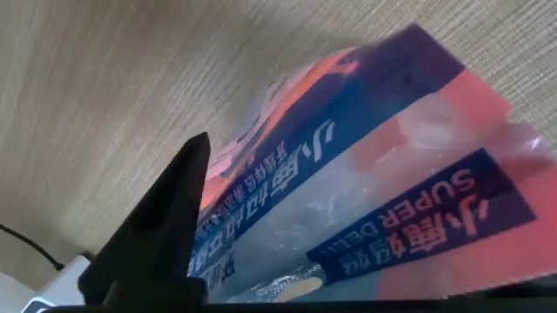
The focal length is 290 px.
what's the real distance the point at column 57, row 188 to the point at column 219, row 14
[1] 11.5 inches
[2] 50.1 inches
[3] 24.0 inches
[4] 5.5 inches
[1] 11.5 inches
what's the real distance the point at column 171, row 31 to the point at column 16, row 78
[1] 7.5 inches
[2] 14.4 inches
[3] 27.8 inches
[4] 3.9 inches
[1] 7.5 inches
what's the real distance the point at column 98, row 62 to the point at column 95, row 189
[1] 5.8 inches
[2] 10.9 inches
[1] 5.8 inches
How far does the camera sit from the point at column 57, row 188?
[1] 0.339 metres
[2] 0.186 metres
[1] 0.339 metres
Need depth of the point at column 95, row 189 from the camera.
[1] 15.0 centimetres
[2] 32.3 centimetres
[2] 32.3 centimetres
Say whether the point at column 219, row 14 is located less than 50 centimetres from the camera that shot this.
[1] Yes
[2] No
[1] Yes
